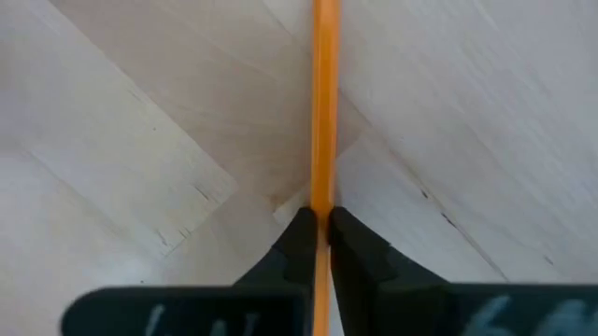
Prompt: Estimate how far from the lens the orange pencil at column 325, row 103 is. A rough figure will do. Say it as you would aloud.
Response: ninety-two millimetres

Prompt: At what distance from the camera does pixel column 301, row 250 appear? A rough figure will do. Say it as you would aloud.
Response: seventy millimetres

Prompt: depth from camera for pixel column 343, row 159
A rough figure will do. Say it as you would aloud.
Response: ninety-eight millimetres

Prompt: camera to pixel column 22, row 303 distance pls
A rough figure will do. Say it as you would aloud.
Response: one hundred twenty-one millimetres

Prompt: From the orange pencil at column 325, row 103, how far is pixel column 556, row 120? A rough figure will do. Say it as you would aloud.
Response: seventy millimetres

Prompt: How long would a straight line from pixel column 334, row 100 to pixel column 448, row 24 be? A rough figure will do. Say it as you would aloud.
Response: thirty-eight millimetres

